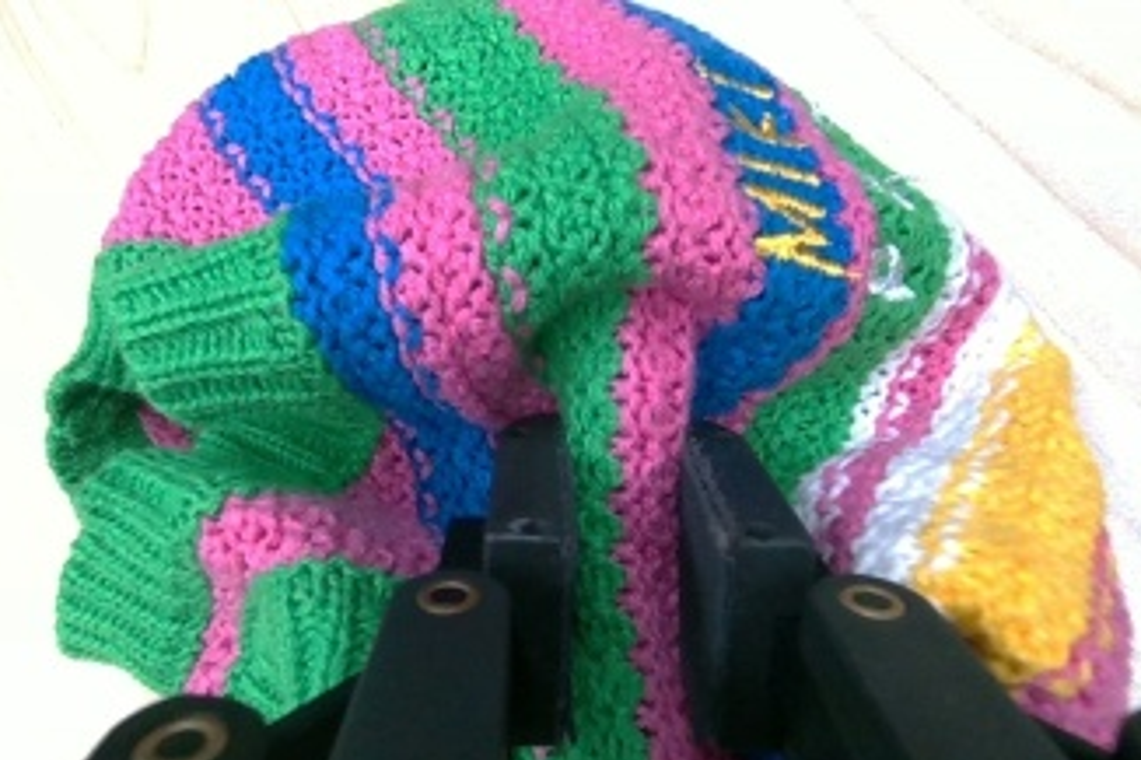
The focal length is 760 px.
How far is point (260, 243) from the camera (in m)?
0.088
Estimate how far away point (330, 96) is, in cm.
9.9
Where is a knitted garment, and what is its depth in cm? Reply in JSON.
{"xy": [621, 264], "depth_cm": 8.4}
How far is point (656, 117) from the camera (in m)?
0.089
